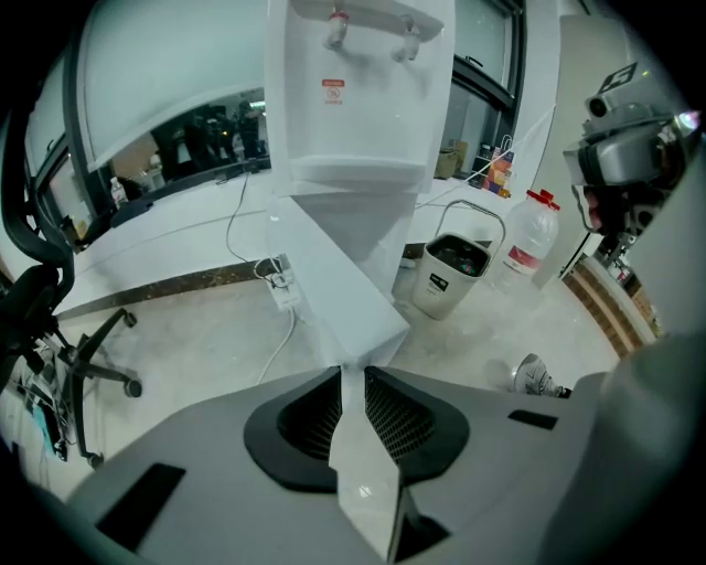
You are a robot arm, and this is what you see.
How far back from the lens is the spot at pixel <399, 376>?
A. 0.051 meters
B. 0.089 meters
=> B. 0.089 meters
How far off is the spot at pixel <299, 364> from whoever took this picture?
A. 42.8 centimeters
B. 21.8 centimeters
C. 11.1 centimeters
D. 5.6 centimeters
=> A. 42.8 centimeters
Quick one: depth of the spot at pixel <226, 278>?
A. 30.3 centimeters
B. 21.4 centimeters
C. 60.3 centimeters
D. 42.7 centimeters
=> C. 60.3 centimeters
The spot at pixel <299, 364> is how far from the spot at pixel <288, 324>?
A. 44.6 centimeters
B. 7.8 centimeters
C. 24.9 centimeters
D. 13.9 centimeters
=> D. 13.9 centimeters
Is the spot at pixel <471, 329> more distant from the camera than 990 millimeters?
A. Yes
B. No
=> B. No
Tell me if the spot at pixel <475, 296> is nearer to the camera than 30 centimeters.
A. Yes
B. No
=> B. No
